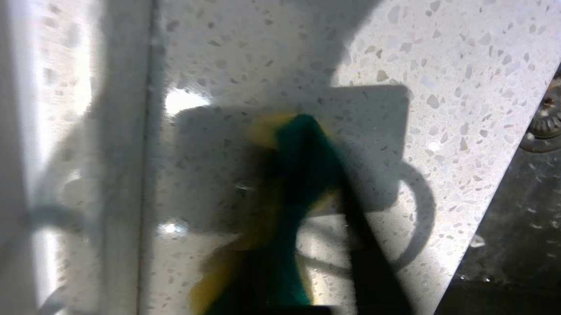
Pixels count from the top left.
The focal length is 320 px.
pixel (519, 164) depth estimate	41.7 cm
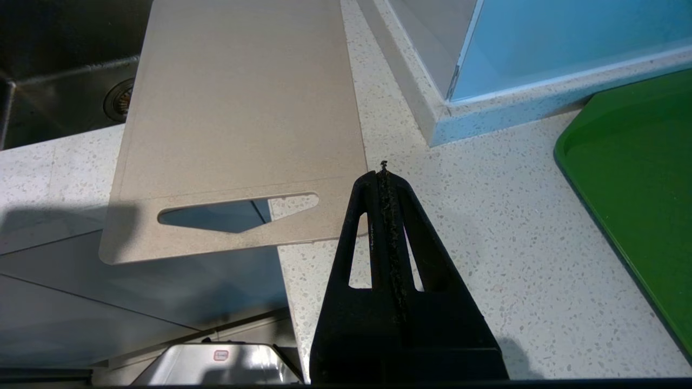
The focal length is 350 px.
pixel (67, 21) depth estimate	63.9 cm
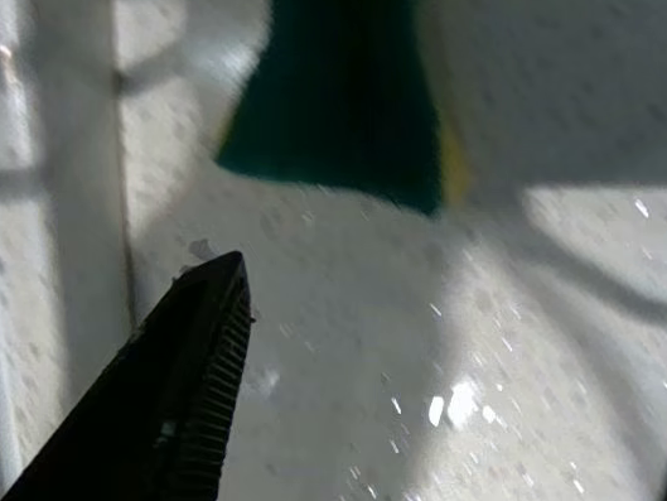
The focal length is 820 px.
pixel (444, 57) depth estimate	19.6 cm
